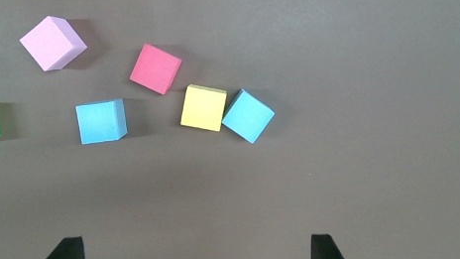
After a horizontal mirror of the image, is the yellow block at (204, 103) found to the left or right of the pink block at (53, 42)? left
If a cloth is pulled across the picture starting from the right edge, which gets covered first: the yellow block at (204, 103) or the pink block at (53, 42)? the yellow block
